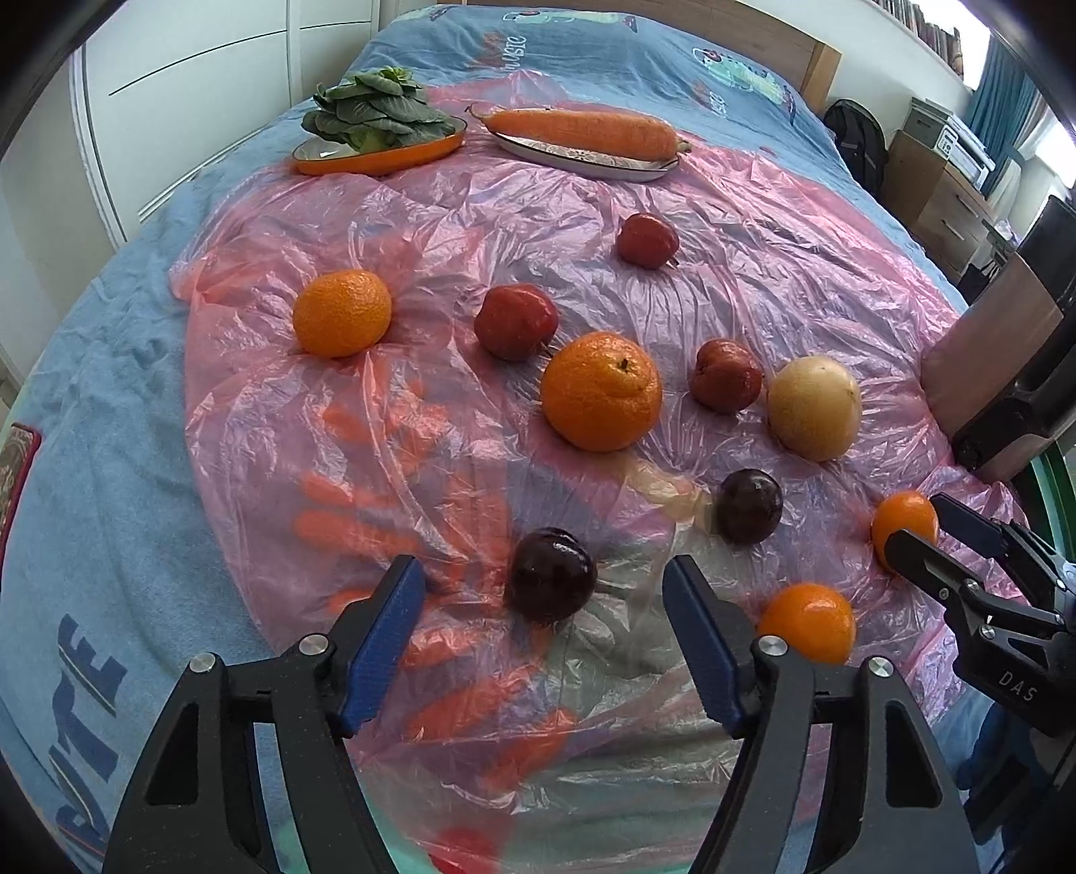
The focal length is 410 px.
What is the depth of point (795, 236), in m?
0.27
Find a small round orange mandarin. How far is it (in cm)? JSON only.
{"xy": [808, 622], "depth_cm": 10.6}
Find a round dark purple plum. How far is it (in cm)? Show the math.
Location: (552, 574)
Opposite edges: (510, 567), (595, 586)
Size in the image = √((595 - 510)² + (586 - 567)²) = 87 px
Actual size ≈ 2.5 cm
Depth = focal length · actual size / size in the image = 410 · 2.5 / 87 = 11.8 cm
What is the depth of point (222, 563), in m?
0.11
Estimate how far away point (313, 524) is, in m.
0.12
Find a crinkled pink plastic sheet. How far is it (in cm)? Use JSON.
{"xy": [417, 221], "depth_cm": 20.0}
